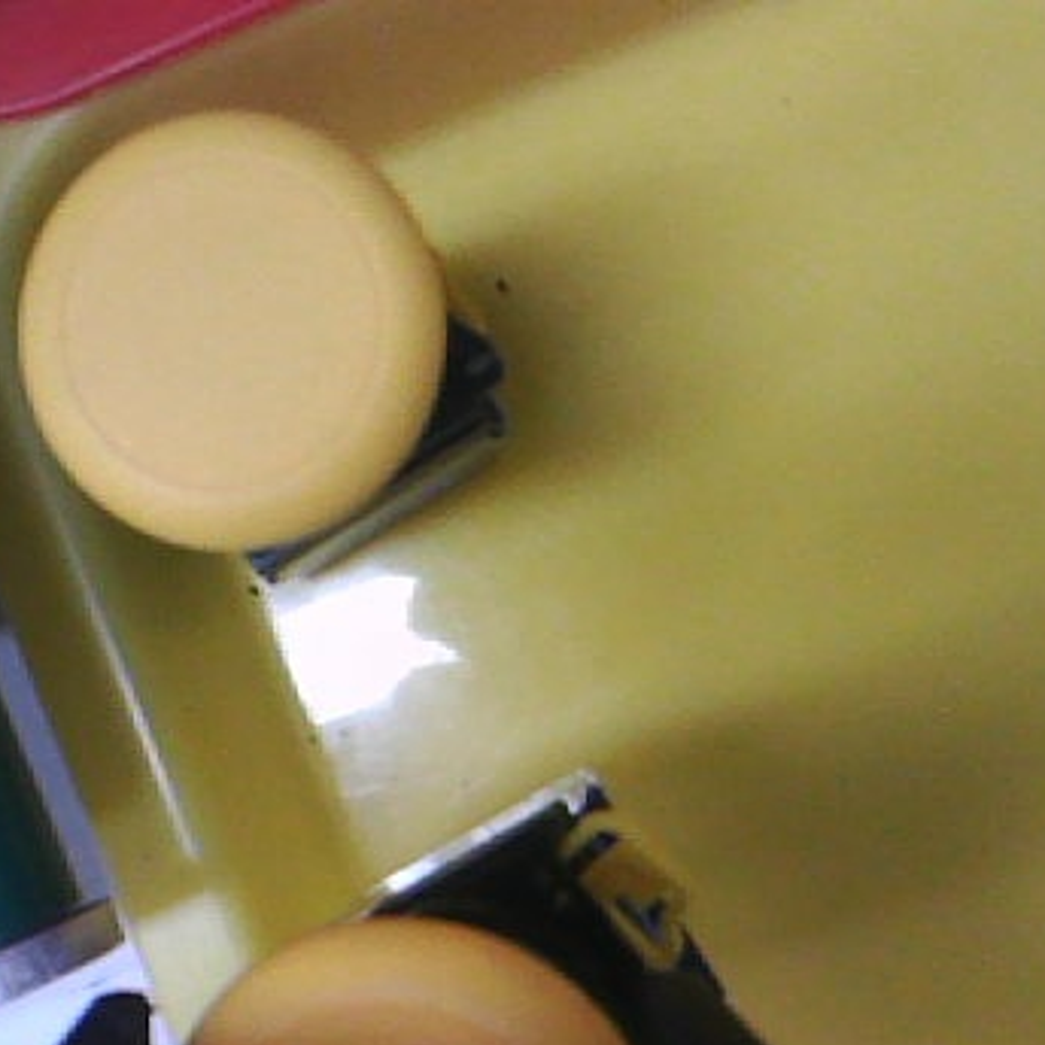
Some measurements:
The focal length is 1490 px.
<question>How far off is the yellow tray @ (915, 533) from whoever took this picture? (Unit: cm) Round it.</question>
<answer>Around 20 cm.</answer>
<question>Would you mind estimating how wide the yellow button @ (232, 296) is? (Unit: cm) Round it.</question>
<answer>I'd put it at 4 cm.</answer>
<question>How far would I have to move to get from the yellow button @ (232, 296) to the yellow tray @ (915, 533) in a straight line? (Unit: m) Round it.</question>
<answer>0.11 m</answer>
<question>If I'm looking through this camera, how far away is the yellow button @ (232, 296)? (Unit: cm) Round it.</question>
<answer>It's roughly 13 cm from the lens.</answer>
